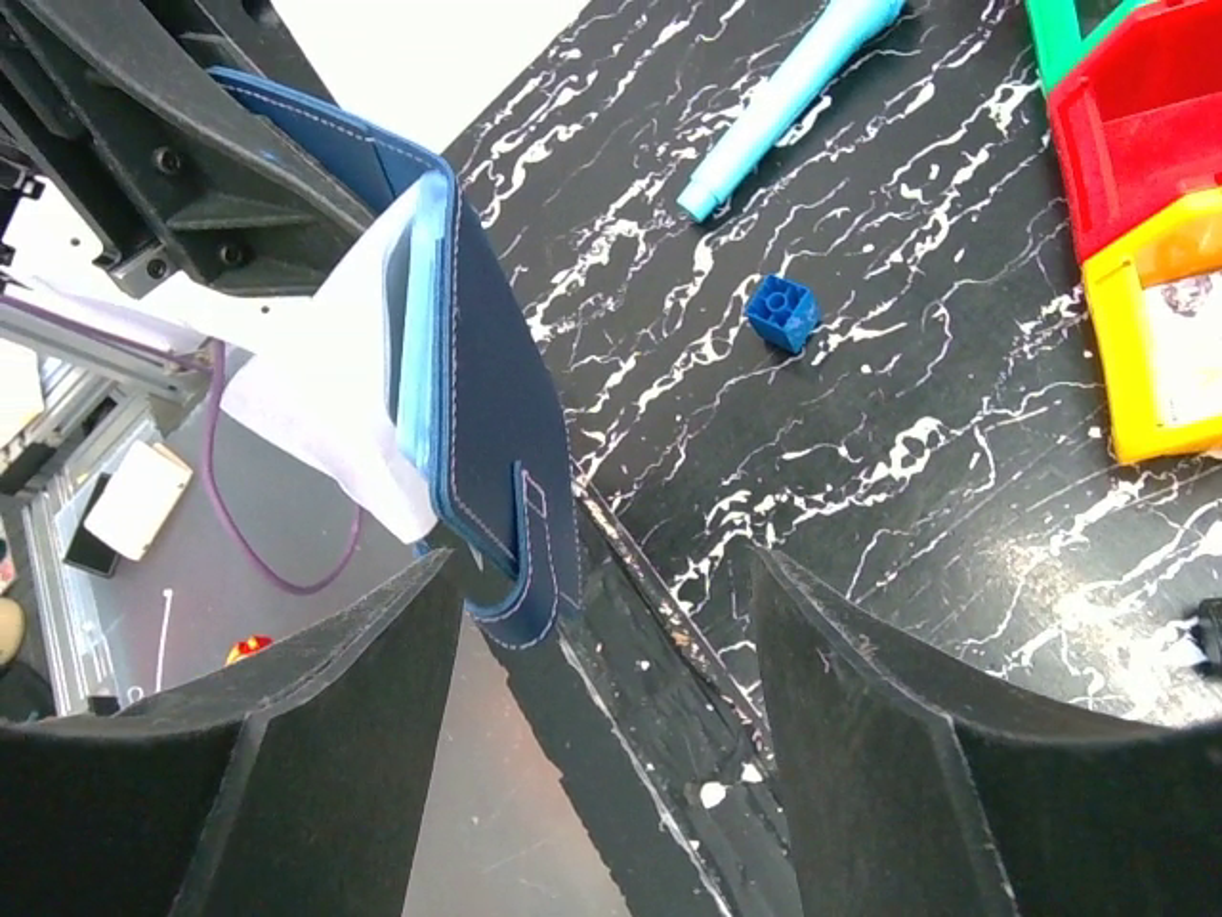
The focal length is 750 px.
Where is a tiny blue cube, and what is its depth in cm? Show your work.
Position in the image: (783, 310)
Edges: (753, 294), (812, 329)
Size in pixels = sqrt((812 - 753)^2 + (329 - 294)^2) = 69 px
Actual size: about 4.6 cm
Distance = focal length * actual size / size in pixels = 750 * 4.6 / 69 = 50.0 cm
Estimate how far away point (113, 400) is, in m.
0.898
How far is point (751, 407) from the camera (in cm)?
52.4
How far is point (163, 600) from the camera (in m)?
0.745
